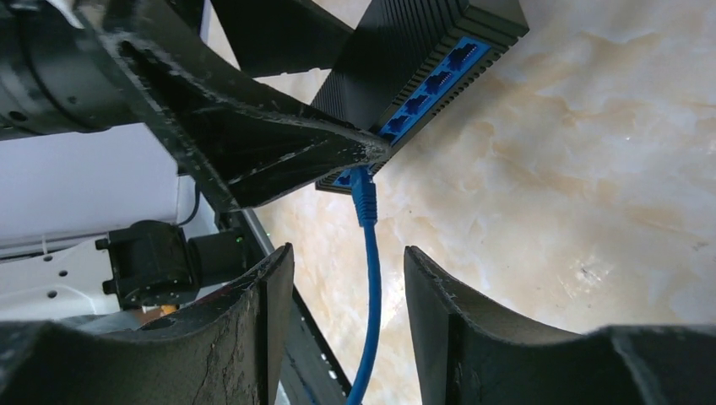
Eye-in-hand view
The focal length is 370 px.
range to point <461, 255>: 21 centimetres
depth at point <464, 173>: 20 centimetres
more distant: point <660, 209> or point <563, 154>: point <563, 154>
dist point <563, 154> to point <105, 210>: 76 centimetres
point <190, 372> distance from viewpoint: 5 centimetres
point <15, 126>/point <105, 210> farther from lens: point <105, 210>
